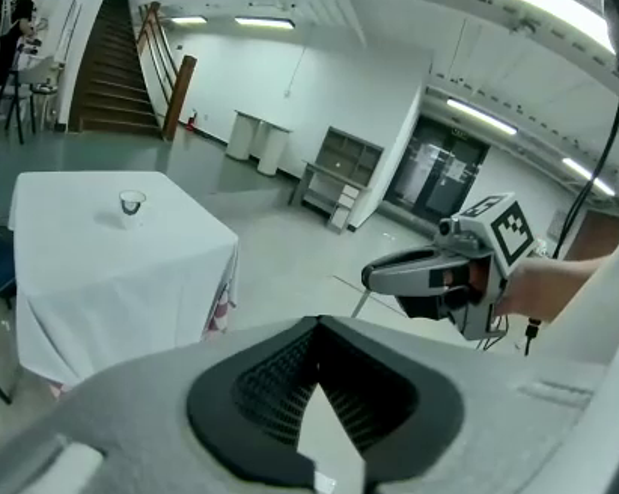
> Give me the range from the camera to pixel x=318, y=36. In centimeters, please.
260 centimetres.
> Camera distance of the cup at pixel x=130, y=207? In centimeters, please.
54 centimetres.
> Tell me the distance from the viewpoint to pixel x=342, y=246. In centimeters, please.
282 centimetres.
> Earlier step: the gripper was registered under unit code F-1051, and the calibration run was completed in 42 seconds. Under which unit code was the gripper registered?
The gripper was registered under unit code F-1051.
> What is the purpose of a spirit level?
A spirit level is used to check whether a surface is perfectly horizontal or vertical.
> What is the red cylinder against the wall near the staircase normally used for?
Putting out small fires
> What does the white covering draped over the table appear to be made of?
The white covering appears to be made of fabric.
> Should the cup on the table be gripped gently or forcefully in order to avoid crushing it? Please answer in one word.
Gently
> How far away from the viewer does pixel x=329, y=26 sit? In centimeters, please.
249 centimetres.
